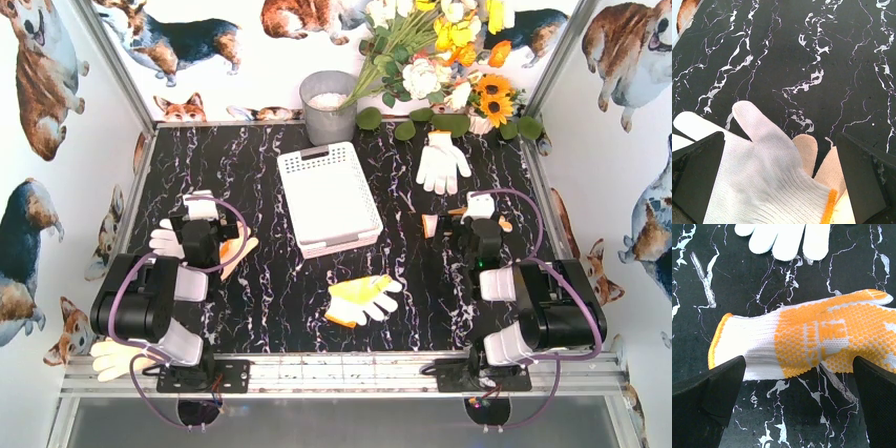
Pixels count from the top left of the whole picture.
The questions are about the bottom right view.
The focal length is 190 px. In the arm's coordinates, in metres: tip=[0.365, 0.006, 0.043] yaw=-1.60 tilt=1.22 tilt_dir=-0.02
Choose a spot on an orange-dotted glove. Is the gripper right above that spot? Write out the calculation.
Orange-dotted glove: pixel (840, 333)
Spot straight below the gripper: (798, 360)
Gap right in the picture: about 0.032 m
Gap up in the picture: about 0.017 m
Picture right, in the arm's axes = (cos(yaw), sin(yaw)) = (cos(-1.60), sin(-1.60)) = (-0.029, -1.000)
Picture up, in the arm's axes = (-sin(yaw), cos(yaw)) = (1.000, -0.029)
Move = gap right * picture right + gap up * picture up = 0.032 * (-0.029, -1.000) + 0.017 * (1.000, -0.029) = (0.016, -0.032) m
Target = tip + move = (0.365, 0.006) + (0.016, -0.032) = (0.381, -0.026) m
Length of the move = sqrt(0.016^2 + (-0.032)^2) = 0.036 m
Lined up (within 0.02 m)? 0.036 >= 0.02, so no
